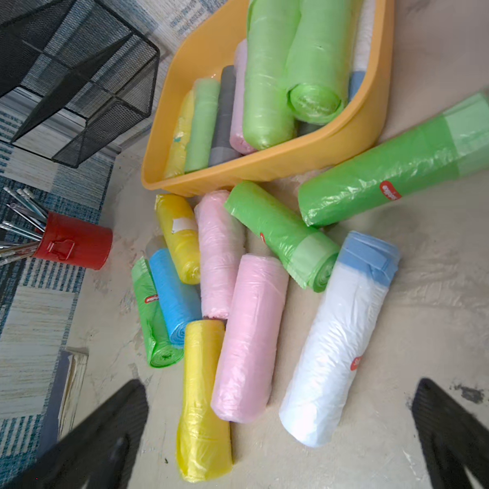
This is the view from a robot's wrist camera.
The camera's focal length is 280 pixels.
Going straight to the pink roll at column 246, row 362 from the green roll at column 452, row 146, does the wrist move toward the image's right or left side?
left
If the arm on the image's left takes whichever of the two is further left, which does it take, the yellow roll at column 203, row 432 or the green roll at column 452, row 146?
the yellow roll
